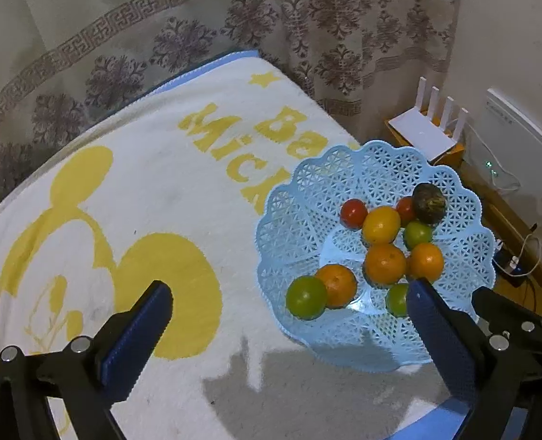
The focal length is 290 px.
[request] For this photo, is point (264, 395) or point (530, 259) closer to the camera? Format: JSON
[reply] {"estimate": "point (264, 395)"}
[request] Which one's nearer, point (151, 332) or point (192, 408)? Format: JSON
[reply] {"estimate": "point (151, 332)"}
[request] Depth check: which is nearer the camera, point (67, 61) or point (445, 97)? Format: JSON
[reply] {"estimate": "point (67, 61)"}
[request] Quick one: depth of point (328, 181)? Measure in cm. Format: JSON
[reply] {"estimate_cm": 29.2}
